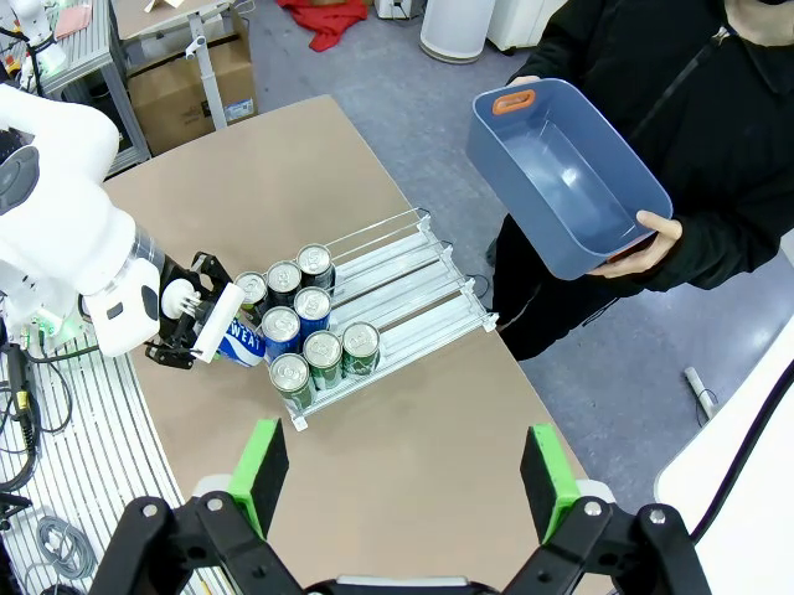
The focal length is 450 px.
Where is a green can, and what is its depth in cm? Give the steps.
Location: (290, 378)
Edge pixels: (279, 391), (307, 373)
Span in pixels = √((307 - 279)² + (391 - 373)²) = 33 px
Physical span ≈ 4.4 cm
Distance from the camera = focal length · physical span / span in pixels = 450 · 4.4 / 33 = 60.0 cm
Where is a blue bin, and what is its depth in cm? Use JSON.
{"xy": [555, 161], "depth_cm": 66.3}
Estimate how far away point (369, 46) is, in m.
2.38
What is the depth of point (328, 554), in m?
0.60
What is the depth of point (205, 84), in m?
1.64
